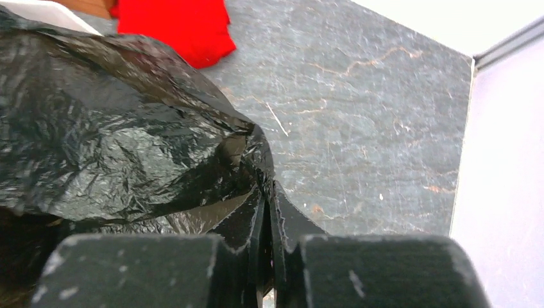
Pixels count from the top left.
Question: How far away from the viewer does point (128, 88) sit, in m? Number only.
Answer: 0.147

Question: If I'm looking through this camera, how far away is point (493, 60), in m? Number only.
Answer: 0.602

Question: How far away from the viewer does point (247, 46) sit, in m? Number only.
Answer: 0.504

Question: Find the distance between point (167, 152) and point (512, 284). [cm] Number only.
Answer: 53.4

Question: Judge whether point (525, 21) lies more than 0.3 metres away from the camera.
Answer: yep

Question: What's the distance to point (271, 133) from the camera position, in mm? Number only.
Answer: 479

